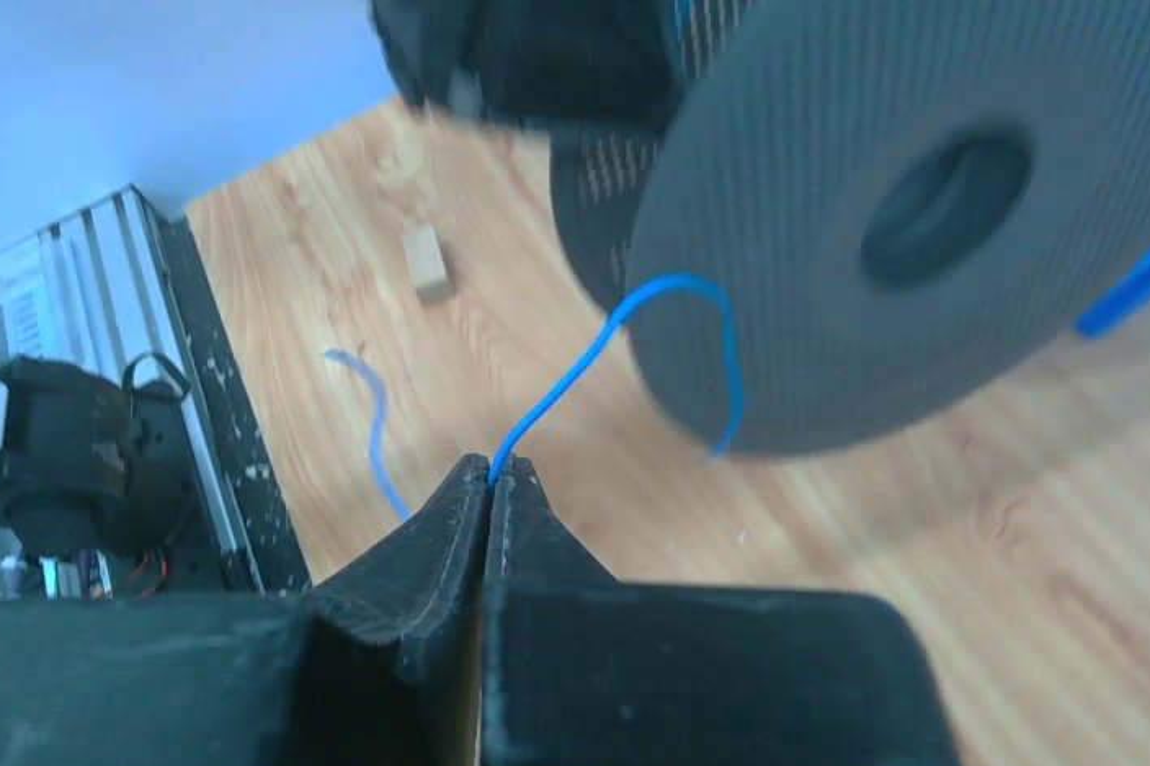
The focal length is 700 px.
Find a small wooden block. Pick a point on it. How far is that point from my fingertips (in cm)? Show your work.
Where the fingertips would meet: pixel (486, 472), depth: about 14.9 cm
Small wooden block: pixel (432, 281), depth: about 47.9 cm
Ahead = object depth - fingertip depth = 47.9 - 14.9 = 33.0 cm
Right of the fingertips: about -5.0 cm
Down from the fingertips: about -9.0 cm
Distance = sqrt(ahead^2 + right^2 + down^2) = sqrt(33.0^2 + (-5.0)^2 + (-9.0)^2) = 34.6 cm
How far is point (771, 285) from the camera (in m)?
0.192
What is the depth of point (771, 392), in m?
0.225
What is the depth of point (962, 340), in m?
0.235
